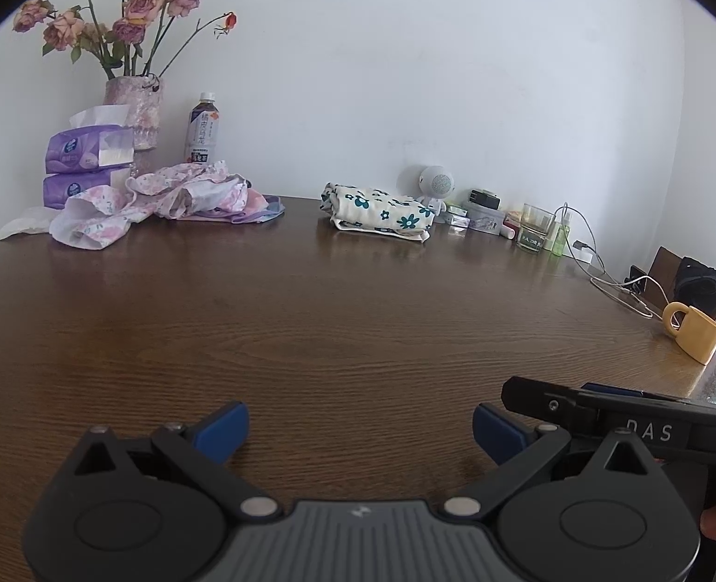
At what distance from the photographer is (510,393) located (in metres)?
0.152

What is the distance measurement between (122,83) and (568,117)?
1163mm

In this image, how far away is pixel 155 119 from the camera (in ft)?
1.710

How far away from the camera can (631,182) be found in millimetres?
1008

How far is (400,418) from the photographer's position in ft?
0.596

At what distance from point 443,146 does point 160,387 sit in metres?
0.820

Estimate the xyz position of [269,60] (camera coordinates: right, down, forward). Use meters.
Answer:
(-0.186, -0.494, 0.596)

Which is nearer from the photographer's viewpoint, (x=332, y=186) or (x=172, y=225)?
(x=172, y=225)

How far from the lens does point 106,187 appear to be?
37.5cm

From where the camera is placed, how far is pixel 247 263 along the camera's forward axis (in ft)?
1.125

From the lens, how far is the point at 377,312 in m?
0.297

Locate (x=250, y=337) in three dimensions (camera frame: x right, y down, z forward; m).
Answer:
(-0.073, 0.030, 0.224)

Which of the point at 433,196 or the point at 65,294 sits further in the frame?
the point at 433,196

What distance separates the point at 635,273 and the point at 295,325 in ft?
3.121

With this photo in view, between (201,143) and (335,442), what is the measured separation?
631 mm

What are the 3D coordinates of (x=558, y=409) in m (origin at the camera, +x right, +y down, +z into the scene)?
(0.086, 0.049, 0.123)

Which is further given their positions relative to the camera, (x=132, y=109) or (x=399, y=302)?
(x=132, y=109)

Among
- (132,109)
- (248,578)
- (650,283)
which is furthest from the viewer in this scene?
(650,283)

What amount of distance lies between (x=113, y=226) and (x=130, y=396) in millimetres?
285

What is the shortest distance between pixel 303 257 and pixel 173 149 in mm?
477

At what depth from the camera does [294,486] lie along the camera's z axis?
12.8 centimetres

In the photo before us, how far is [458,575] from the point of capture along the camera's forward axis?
0.038 meters

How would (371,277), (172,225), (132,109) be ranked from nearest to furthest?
(371,277) → (172,225) → (132,109)
